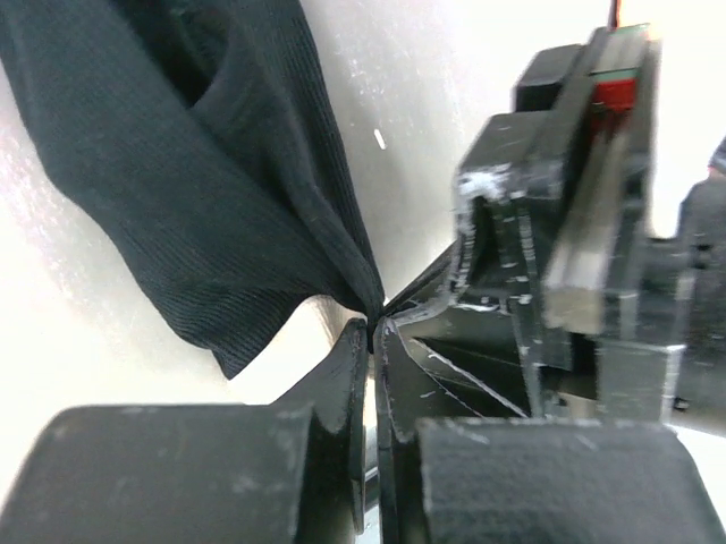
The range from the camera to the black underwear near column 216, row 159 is 127mm.
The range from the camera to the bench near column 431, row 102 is 176mm.
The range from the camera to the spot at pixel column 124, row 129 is 121mm.
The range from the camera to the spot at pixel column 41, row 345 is 135mm.
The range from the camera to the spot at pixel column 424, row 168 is 182mm.
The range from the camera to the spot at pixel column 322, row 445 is 42mm.
